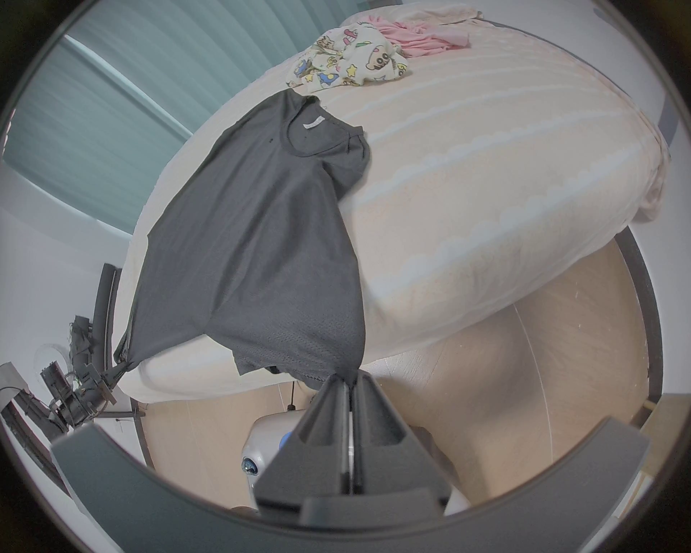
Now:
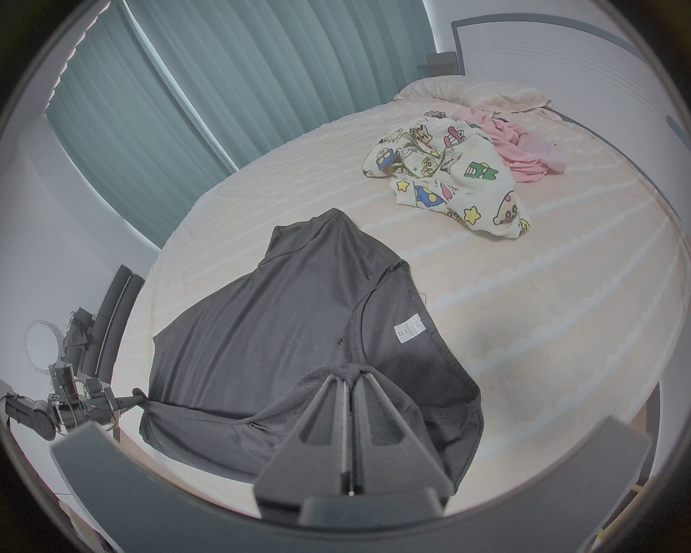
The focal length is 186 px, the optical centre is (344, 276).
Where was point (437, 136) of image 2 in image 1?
[337, 39]
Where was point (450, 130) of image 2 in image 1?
[346, 32]
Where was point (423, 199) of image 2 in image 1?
[324, 80]
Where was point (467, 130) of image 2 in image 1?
[358, 27]
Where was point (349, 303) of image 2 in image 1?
[264, 151]
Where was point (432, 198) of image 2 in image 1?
[330, 76]
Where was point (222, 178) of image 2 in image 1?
[182, 145]
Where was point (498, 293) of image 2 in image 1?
[376, 106]
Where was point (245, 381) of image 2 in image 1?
[195, 240]
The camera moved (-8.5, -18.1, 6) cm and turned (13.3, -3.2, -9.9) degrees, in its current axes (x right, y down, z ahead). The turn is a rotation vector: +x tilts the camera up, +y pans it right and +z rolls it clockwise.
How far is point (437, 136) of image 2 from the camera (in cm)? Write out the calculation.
Same point in image 1: (337, 39)
Lens distortion: too large to triangulate
Depth ~ 26.8 cm
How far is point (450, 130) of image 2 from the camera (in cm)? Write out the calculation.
Same point in image 1: (346, 32)
Lens distortion: too large to triangulate
Depth ~ 24.8 cm
